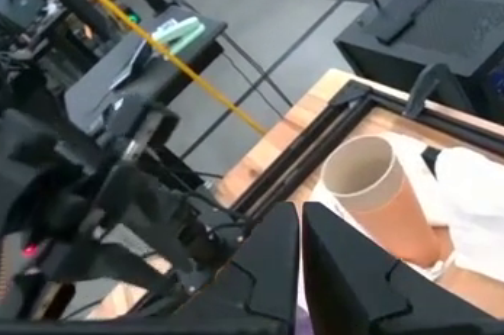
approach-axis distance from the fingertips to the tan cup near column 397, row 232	335 mm.
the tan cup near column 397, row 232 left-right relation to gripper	Right.
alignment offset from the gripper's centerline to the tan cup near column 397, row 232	Right 134 mm, then down 210 mm.
